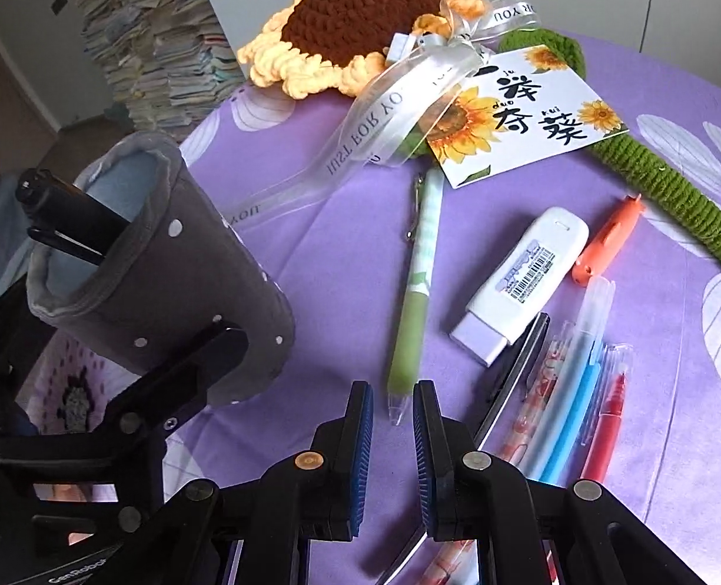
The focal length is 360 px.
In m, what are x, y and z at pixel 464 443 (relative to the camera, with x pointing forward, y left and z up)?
(0.085, -0.026, -0.039)

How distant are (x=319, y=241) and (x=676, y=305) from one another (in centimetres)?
18.3

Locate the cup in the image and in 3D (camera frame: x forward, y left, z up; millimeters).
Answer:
(162,272), at (87, 53, 5)

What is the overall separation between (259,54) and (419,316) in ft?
0.780

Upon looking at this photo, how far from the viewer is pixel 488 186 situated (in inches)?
6.96

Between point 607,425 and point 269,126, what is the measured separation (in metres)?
0.285

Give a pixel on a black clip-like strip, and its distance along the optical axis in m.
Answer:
(516, 366), 0.125 m

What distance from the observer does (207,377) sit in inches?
4.28

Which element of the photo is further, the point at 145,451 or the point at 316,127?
the point at 316,127

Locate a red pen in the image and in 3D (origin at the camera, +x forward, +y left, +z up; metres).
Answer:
[604,413], at (0.110, -0.092, -0.047)

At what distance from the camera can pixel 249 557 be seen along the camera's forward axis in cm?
4.7

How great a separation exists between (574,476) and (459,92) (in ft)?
0.652

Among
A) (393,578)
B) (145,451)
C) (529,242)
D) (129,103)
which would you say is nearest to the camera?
(145,451)

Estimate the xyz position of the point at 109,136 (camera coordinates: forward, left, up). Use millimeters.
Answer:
(1664, 1545, 938)

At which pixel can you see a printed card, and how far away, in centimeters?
[528, 113], 16.2 centimeters

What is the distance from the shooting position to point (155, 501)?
0.240ft

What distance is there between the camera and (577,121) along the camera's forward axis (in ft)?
0.498

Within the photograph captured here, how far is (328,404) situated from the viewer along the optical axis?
0.144m

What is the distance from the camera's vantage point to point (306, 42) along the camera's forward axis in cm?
22.1

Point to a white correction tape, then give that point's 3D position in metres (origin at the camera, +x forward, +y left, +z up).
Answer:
(522, 278), at (0.133, -0.063, 0.006)

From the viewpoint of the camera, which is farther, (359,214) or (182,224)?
(359,214)

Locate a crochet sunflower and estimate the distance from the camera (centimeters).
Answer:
[356,25], 20.2 centimeters

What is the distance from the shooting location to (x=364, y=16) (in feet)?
0.653
